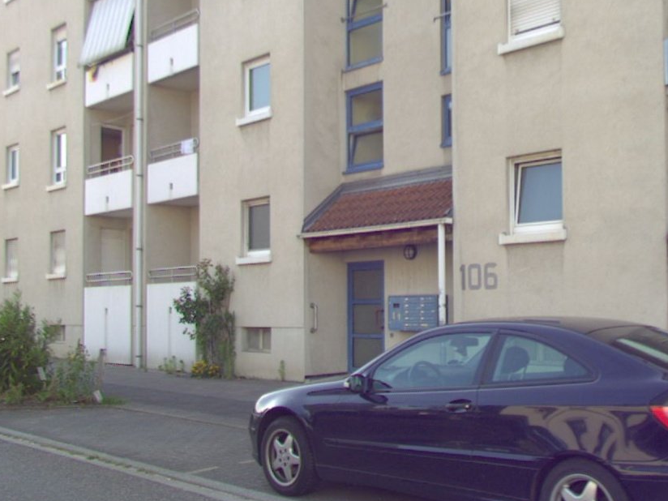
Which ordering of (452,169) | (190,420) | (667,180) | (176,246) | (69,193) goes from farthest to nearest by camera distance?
(69,193), (176,246), (452,169), (190,420), (667,180)

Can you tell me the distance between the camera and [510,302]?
37.7 feet

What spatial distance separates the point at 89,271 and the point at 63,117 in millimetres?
4224

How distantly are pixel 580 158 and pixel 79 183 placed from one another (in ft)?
49.3

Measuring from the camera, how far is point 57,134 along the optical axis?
23222mm

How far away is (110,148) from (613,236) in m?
18.4

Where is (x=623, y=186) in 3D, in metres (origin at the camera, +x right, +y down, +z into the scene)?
(3.78, -0.83, 10.26)

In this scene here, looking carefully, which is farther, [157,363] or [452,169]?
[157,363]

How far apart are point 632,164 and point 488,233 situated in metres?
2.47

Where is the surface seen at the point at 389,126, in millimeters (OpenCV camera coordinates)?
(1041, -2221, 14979)

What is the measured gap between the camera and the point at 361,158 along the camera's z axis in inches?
646

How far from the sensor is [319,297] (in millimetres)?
15306

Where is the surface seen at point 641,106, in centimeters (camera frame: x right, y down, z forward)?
(397, -181, 1014)

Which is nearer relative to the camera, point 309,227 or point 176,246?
point 309,227

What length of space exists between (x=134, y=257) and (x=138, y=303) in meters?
3.46

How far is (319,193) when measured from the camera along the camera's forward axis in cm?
1548

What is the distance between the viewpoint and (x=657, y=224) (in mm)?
9860

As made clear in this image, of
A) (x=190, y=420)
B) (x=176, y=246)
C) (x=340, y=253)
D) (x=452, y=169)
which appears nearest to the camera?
(x=190, y=420)

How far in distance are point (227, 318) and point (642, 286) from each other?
9.06 metres

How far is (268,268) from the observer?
15.8m

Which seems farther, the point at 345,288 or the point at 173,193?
the point at 173,193

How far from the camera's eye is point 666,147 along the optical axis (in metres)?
9.84

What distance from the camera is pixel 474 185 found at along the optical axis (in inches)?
478
